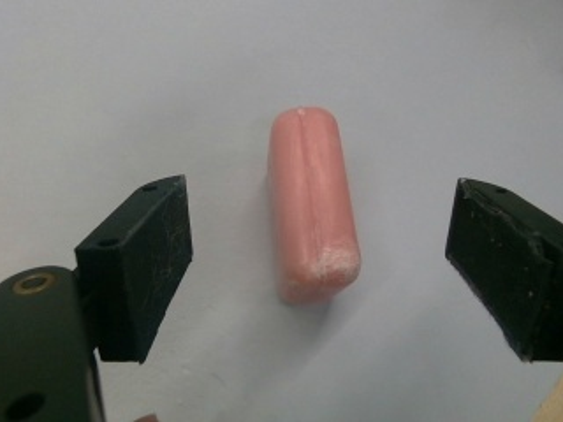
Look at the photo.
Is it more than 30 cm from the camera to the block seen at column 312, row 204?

nope

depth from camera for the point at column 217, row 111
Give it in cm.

22.0 cm, roughly.

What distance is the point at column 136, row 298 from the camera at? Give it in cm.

It's roughly 7.8 cm from the lens.

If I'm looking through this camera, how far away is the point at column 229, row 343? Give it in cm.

Roughly 17.5 cm from the viewpoint.

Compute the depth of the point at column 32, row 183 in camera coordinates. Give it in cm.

Depth: 19.8 cm.

